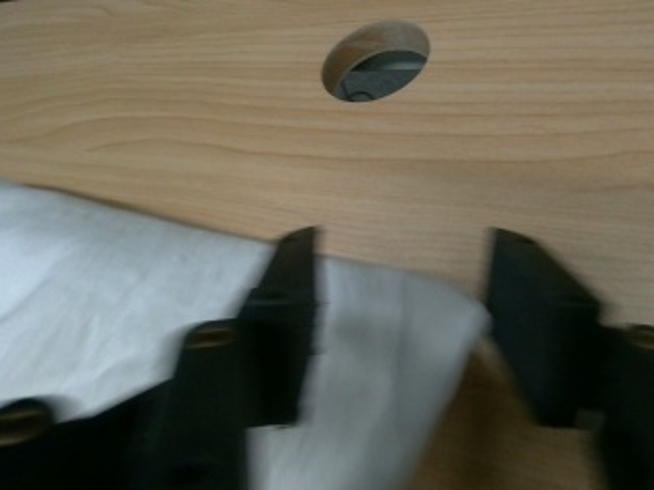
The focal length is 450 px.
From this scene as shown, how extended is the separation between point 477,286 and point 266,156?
4.40 inches

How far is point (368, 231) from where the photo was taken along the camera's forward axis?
15.8cm

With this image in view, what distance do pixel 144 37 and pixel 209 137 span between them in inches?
4.73

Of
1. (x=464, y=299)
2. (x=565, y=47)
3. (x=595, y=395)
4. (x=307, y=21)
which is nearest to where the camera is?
(x=595, y=395)

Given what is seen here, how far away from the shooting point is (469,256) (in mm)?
139

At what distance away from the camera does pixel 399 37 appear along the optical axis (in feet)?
0.66

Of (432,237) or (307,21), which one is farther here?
(307,21)

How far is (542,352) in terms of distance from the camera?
7.3cm

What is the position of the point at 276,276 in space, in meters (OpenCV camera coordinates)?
(-0.009, 0.006, 0.085)

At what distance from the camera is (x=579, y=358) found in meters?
0.07

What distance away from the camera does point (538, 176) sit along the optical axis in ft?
0.47

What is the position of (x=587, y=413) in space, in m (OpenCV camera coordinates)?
(0.044, 0.029, 0.072)

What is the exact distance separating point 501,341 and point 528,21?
14.7 cm

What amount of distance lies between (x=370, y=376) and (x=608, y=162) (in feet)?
0.33

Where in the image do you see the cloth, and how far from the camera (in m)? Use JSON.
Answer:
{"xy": [387, 337], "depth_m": 0.118}

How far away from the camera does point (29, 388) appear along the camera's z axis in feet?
0.59

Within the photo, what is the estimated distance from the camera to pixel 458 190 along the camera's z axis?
151 millimetres

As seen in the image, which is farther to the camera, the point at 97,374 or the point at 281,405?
the point at 97,374
